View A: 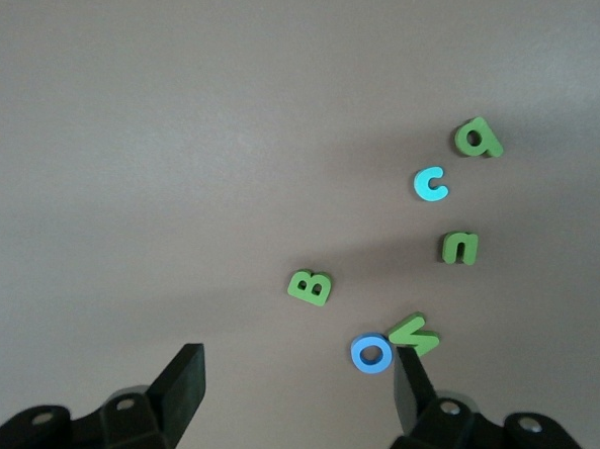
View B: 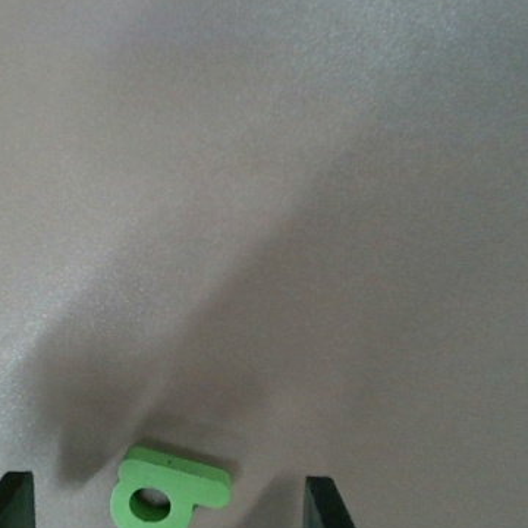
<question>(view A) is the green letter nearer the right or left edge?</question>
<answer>right</answer>
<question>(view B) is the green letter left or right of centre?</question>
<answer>left</answer>
